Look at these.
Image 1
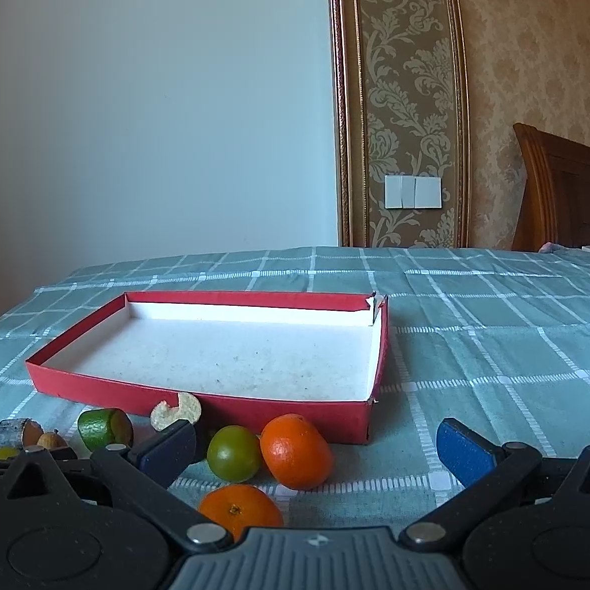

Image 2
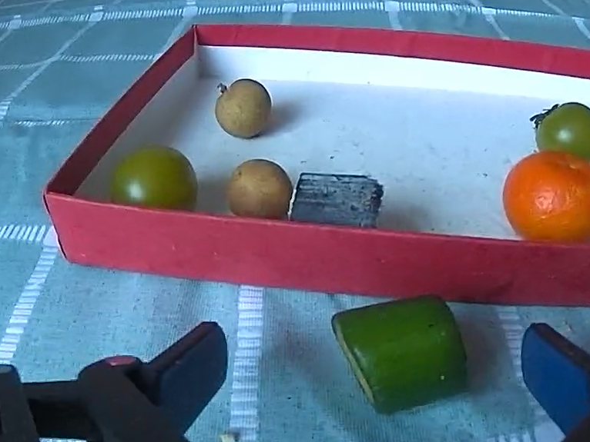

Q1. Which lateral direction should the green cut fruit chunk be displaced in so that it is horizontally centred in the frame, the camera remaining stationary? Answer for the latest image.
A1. Left.

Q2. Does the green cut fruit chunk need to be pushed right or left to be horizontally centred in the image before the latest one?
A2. Right.

